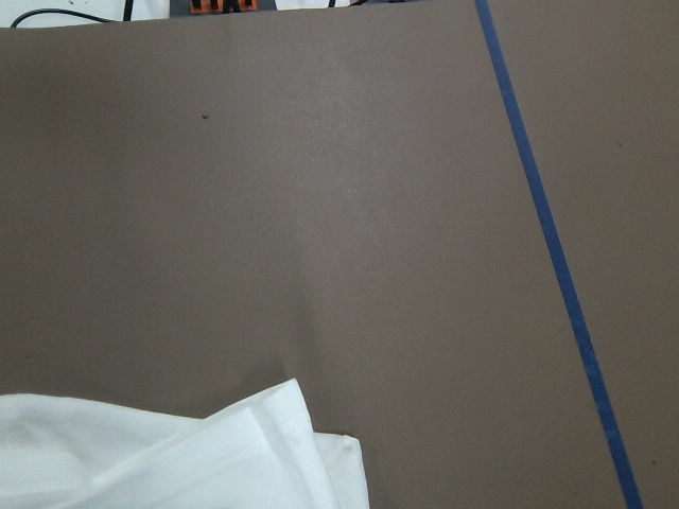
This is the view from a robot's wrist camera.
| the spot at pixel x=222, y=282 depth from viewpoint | 0.294 metres. |
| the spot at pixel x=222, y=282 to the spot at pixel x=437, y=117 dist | 0.188 metres. |
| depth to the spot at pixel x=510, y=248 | 0.324 metres. |
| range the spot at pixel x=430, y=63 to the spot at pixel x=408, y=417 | 0.248 metres. |
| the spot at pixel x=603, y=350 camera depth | 0.311 metres. |
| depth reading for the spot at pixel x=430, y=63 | 0.360 metres. |
